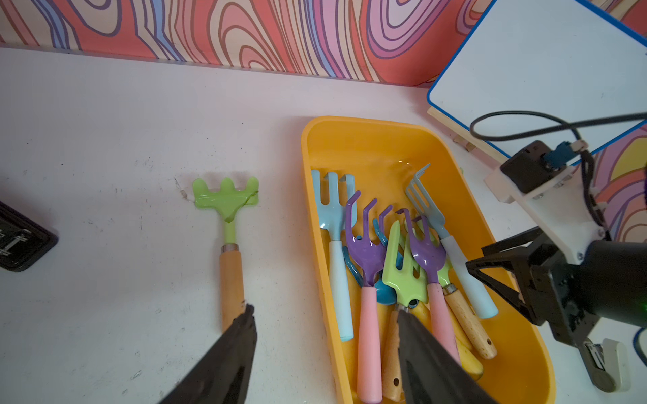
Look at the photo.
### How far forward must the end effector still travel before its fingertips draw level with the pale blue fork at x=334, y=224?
I'd say 18.4 centimeters.

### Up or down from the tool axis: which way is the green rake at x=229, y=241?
It's down.

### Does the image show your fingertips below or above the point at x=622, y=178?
The fingertips appear below the point at x=622, y=178 in the image.

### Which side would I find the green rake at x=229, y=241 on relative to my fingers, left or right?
Confirmed: left.

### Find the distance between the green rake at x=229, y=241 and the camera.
25.9 centimeters.

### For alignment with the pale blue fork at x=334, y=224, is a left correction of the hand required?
no

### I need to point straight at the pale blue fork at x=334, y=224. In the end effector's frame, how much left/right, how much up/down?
Shift 1.3 centimeters right and 7.2 centimeters down.

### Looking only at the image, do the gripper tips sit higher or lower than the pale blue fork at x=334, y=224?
In the image, the gripper tips appear lower than the pale blue fork at x=334, y=224.

